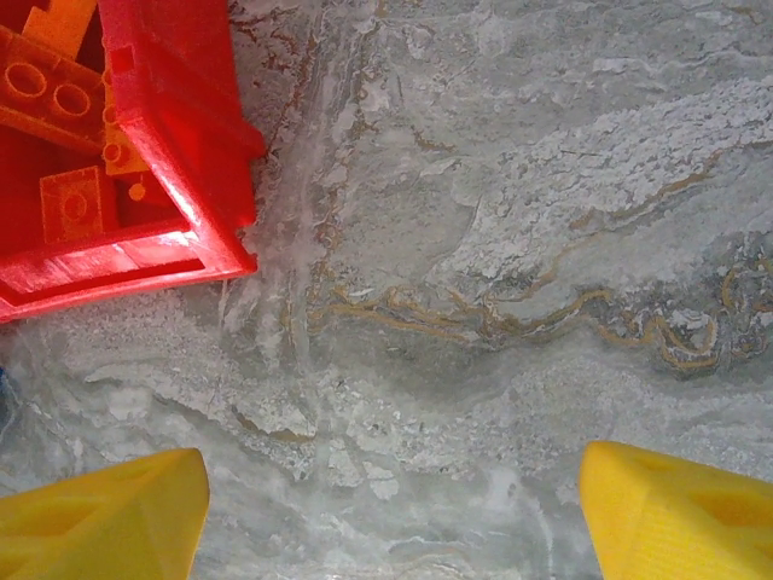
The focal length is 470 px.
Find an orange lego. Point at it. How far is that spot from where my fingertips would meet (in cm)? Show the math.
Where the fingertips would meet: pixel (393, 469), depth ≈ 9.3 cm
Orange lego: pixel (79, 198), depth ≈ 20.9 cm
Ahead = object depth − fingertip depth = 20.9 − 9.3 = 11.6 cm
Right of the fingertips ≈ -13.9 cm
Down from the fingertips ≈ -7.7 cm
Distance = √(ahead² + right² + down²) = √(11.6² + (-13.9)² + (-7.7)²) = 19.7 cm
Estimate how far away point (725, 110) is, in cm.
16.2
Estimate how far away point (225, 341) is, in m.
0.21
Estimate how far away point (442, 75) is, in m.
0.19
